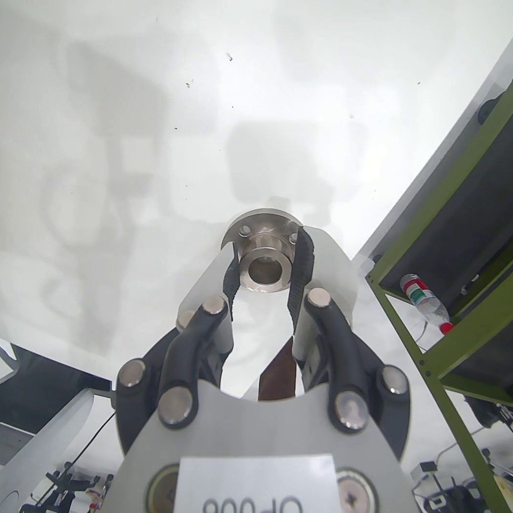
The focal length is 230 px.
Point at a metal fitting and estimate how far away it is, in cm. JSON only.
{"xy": [264, 271], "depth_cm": 12.4}
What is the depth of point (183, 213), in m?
0.136
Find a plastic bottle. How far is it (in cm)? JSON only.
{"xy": [425, 300], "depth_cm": 64.7}
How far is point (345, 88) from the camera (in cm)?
10.3
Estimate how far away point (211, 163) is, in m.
0.122
